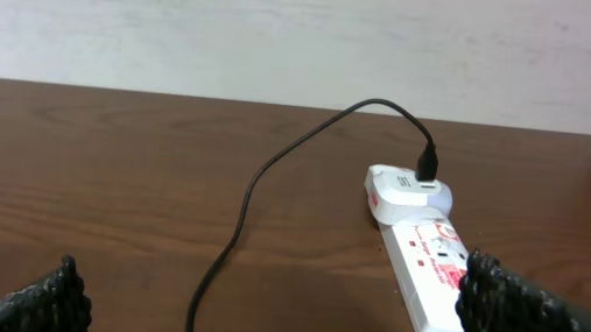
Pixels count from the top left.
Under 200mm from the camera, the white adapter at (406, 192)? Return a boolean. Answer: False
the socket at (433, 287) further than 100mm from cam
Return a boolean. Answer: True
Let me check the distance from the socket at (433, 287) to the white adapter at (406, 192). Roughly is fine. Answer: 85mm
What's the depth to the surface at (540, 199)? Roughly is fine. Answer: 466mm
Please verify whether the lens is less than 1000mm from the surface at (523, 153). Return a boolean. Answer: True
